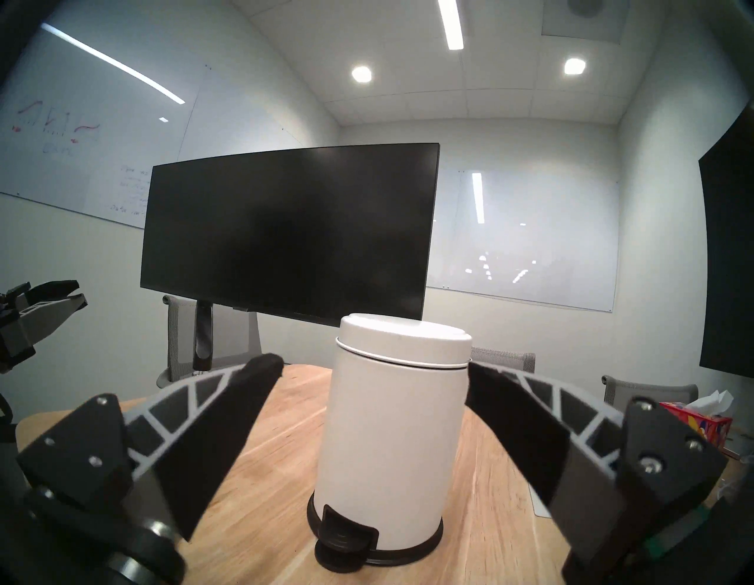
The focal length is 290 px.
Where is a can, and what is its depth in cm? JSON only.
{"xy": [392, 441], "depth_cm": 27.9}
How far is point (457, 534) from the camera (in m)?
0.327
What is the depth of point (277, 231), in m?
0.593
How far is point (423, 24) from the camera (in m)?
1.857
